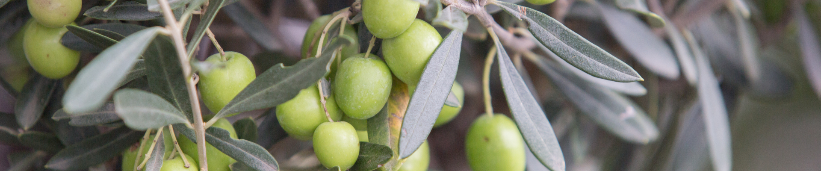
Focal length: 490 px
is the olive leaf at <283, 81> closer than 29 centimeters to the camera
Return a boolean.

true

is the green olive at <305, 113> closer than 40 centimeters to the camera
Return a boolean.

true

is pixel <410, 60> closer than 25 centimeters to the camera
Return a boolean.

true

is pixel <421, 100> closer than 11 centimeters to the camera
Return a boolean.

false

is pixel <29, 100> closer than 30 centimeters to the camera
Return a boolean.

true

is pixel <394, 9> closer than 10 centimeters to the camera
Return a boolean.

false

